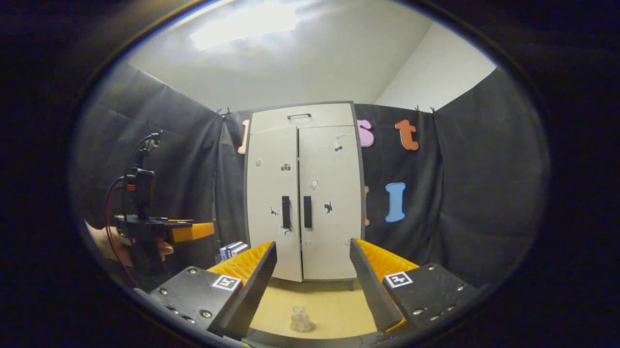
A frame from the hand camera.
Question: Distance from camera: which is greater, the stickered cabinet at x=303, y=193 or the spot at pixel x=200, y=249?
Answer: spot at pixel x=200, y=249

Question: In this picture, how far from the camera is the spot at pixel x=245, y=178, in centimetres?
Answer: 66.3

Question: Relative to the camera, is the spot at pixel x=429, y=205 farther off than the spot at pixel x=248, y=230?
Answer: Yes.

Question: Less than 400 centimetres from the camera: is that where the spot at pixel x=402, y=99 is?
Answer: Yes.

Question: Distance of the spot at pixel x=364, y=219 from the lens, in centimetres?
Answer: 59.8

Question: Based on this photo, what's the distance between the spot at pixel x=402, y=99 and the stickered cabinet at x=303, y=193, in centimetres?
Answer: 203.7

